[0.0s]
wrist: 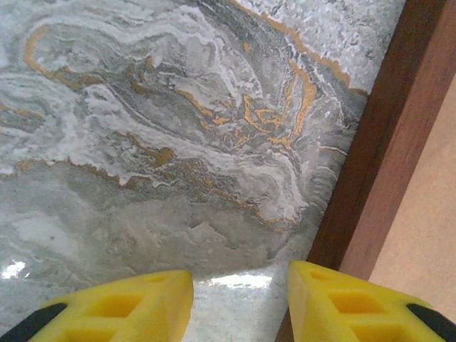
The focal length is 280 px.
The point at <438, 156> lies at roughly 4.2 in from the camera.
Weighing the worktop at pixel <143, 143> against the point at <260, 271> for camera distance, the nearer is the worktop at pixel <143, 143>.
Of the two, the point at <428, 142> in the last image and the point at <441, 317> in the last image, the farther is the point at <428, 142> in the last image.
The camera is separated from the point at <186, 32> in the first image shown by 2.9 in.
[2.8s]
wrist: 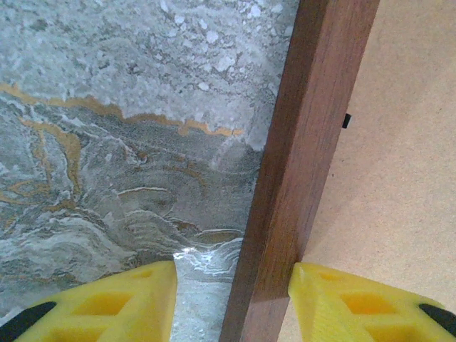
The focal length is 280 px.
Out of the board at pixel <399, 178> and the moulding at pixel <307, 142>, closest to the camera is the moulding.
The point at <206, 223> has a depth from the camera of 3.7 in.
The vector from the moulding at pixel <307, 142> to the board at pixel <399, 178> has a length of 2.2 in.
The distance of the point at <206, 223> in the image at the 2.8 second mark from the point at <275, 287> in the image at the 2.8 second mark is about 1.2 in.
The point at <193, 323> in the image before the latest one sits 3.7 in from the camera.
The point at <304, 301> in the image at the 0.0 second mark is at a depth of 2.9 in.
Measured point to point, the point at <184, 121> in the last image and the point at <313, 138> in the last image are 1.5 in apart.
